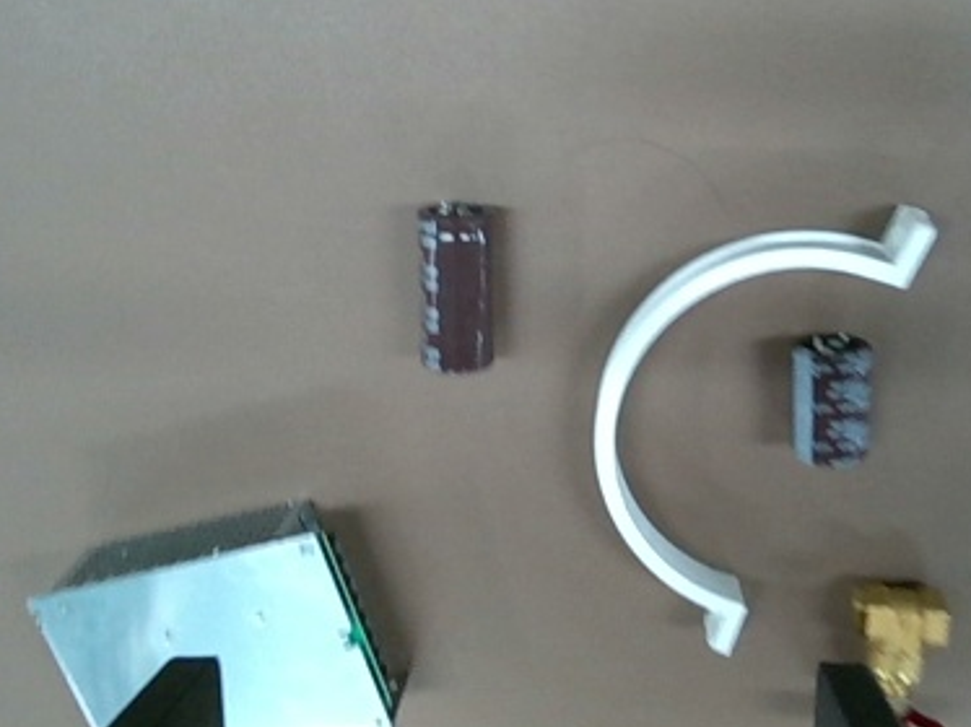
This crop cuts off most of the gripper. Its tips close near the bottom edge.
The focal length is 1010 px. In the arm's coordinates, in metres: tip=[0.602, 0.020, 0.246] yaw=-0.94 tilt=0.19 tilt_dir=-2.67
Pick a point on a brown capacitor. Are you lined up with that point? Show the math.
Brown capacitor: at (460, 286)
Where the gripper would land: (575, 317)
Gap right in the image ≈ -0.042 m
Gap up in the image ≈ 0.019 m
Image right, in the arm's axes = (cos(yaw), sin(yaw)) = (cos(-0.94), sin(-0.94)) = (0.590, -0.808)
Image up, in the arm's axes = (-sin(yaw), cos(yaw)) = (0.808, 0.590)
Move = gap right × image right + gap up × image up = -0.042 × (0.590, -0.808) + 0.019 × (0.808, 0.590) = (-0.009, 0.045) m
New position = tip + move = (0.602, 0.020) + (-0.009, 0.045) = (0.593, 0.065) m
Length of the move = √((-0.009)² + 0.045²) = 0.046 m
Lined up (within 0.02 m)? 0.046 ≥ 0.02, so no
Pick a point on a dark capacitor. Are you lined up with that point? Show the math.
Dark capacitor: at (839, 398)
Where the gripper would land: (575, 317)
Gap right in the image ≈ 0.101 m
Gap up in the image ≈ -0.024 m
Image right, in the arm's axes = (cos(yaw), sin(yaw)) = (cos(-0.94), sin(-0.94)) = (0.590, -0.808)
Image up, in the arm's axes = (-sin(yaw), cos(yaw)) = (0.808, 0.590)
Move = gap right × image right + gap up × image up = 0.101 × (0.590, -0.808) + (-0.024) × (0.808, 0.590) = (0.040, -0.096) m
New position = tip + move = (0.602, 0.020) + (0.040, -0.096) = (0.642, -0.076) m
Length of the move = √(0.040² + (-0.096)²) = 0.104 m
Lined up (within 0.02 m)? 0.104 ≥ 0.02, so no
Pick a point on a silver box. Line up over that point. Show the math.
Silver box: at (224, 634)
Where the gripper would land: (575, 317)
Gap right in the image ≈ -0.146 m
Gap up in the image ≈ -0.125 m
Image right, in the arm's axes = (cos(yaw), sin(yaw)) = (cos(-0.94), sin(-0.94)) = (0.590, -0.808)
Image up, in the arm's axes = (-sin(yaw), cos(yaw)) = (0.808, 0.590)
Move = gap right × image right + gap up × image up = -0.146 × (0.590, -0.808) + (-0.125) × (0.808, 0.590) = (-0.187, 0.044) m
New position = tip + move = (0.602, 0.020) + (-0.187, 0.044) = (0.415, 0.064) m
Length of the move = √((-0.187)² + 0.044²) = 0.192 m
Lined up to begin with (within 0.02 m)? 0.192 ≥ 0.02, so no
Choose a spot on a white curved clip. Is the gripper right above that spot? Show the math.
White curved clip: at (611, 447)
Where the gripper would land: (575, 317)
Gap right in the image ≈ 0.014 m
Gap up in the image ≈ -0.047 m
Image right, in the arm's axes = (cos(yaw), sin(yaw)) = (cos(-0.94), sin(-0.94)) = (0.590, -0.808)
Image up, in the arm's axes = (-sin(yaw), cos(yaw)) = (0.808, 0.590)
Move = gap right × image right + gap up × image up = 0.014 × (0.590, -0.808) + (-0.047) × (0.808, 0.590) = (-0.030, -0.039) m
New position = tip + move = (0.602, 0.020) + (-0.030, -0.039) = (0.572, -0.019) m
Length of the move = √((-0.030)² + (-0.039)²) = 0.049 m
Lined up (within 0.02 m)? 0.049 ≥ 0.02, so no
